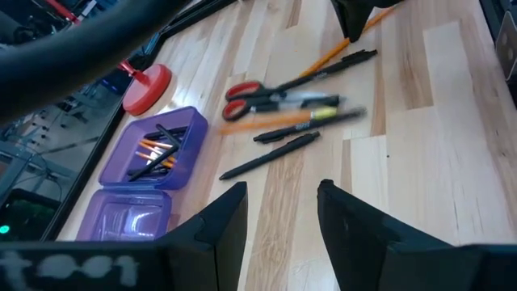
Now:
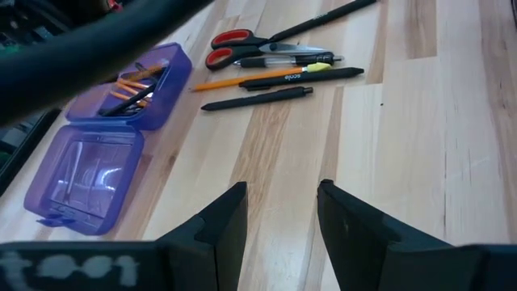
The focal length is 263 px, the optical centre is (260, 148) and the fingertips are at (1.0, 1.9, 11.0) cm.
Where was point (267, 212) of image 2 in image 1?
[292, 270]
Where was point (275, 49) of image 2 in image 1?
[284, 97]
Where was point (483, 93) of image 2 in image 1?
[482, 141]
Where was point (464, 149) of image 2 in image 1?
[472, 200]
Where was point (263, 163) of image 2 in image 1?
[284, 219]
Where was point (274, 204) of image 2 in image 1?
[298, 262]
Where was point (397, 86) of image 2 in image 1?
[400, 137]
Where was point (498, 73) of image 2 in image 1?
[493, 120]
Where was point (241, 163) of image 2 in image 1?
[264, 221]
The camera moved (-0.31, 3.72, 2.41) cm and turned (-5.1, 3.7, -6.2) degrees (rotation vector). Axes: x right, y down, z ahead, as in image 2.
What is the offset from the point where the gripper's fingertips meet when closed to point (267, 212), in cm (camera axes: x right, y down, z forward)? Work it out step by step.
Same point in image 1: (292, 270)
Lens distortion: small
Corrected for the turn = (292, 270) rotated by (5.1, -3.7, 6.2) degrees = (262, 244)
Parallax in y = 244 - 212 = 32 px
Pixels from centre = 244 - 148 = 96 px
Depth = (focal length × move down - pixels from centre × move ahead) / parallax = (263 × 3.72 - 96 × 2.41) / 32 = (978.36 - 231.36) / 32 = 747 / 32 = 23.3 cm
Right of the camera = (x - centre x) × depth / focal length = (267 - 260) × 23.3 / 263 = 0.6 cm
Down from the camera = (y - centre y) × depth / focal length = (212 - 148) × 23.3 / 263 = 5.7 cm
Offset = (right, down, depth) - fingertips = (0.6, 5.7, 23.3) - (1.0, 1.9, 11.0) = (-0.4, 3.8, 12.3) cm
Between the fingers? no
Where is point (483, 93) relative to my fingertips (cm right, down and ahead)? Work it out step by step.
Same point in image 1: (482, 141)
Lens distortion: small
Corrected for the turn = (482, 141) rotated by (5.1, -3.7, 6.2) degrees = (456, 141)
Parallax in y = 141 - 93 = 48 px
Pixels from centre = 141 - 148 = -7 px
Depth = (focal length × move down - pixels from centre × move ahead) / parallax = (263 × 3.72 - (-7) × 2.41) / 48 = (978.36 - (-16.87)) / 48 = 995.23 / 48 = 20.7 cm
Right of the camera ≈ 17.9 cm
Down from the camera ≈ -4.4 cm
Offset = (right, down, depth) - fingertips = (17.9, -4.4, 20.7) - (1.0, 1.9, 11.0) = (16.9, -6.3, 9.7) cm
Between the fingers? no
